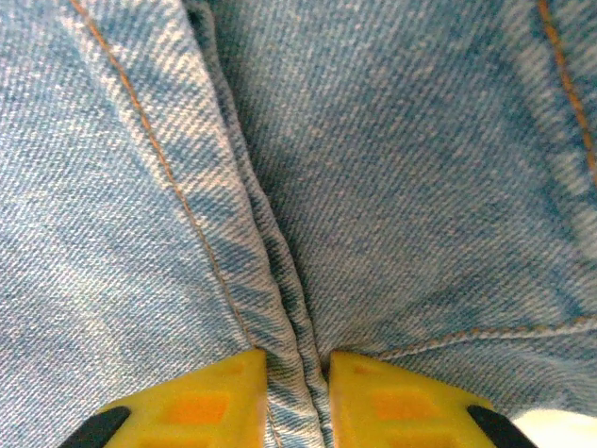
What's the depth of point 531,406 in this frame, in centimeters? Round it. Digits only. 8
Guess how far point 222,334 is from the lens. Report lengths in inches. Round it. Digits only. 3
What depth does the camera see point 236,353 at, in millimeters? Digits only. 89
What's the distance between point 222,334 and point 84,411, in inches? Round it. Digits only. 2
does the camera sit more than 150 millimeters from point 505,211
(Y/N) N
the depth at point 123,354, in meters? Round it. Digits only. 0.10
